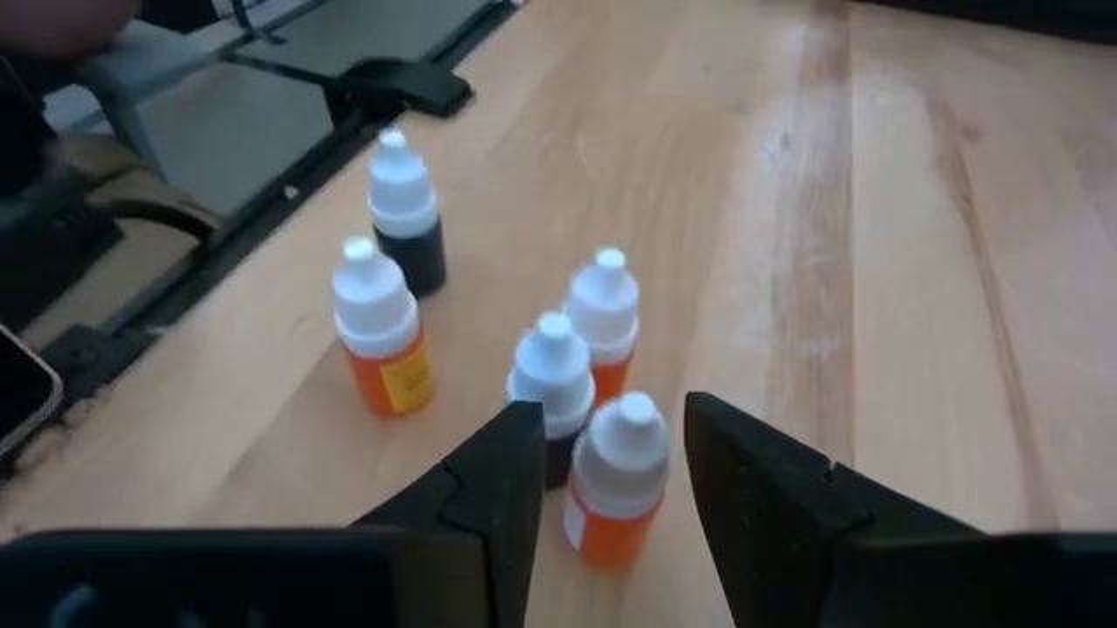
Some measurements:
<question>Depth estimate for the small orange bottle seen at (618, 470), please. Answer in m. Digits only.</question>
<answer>0.099</answer>
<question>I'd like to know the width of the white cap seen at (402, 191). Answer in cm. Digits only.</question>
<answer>1.6</answer>
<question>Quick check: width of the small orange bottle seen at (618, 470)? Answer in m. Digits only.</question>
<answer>0.017</answer>
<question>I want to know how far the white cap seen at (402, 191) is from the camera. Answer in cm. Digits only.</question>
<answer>14.3</answer>
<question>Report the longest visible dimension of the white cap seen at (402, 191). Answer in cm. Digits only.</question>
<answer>2.7</answer>
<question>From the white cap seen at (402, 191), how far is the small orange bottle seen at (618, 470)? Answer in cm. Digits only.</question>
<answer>8.9</answer>
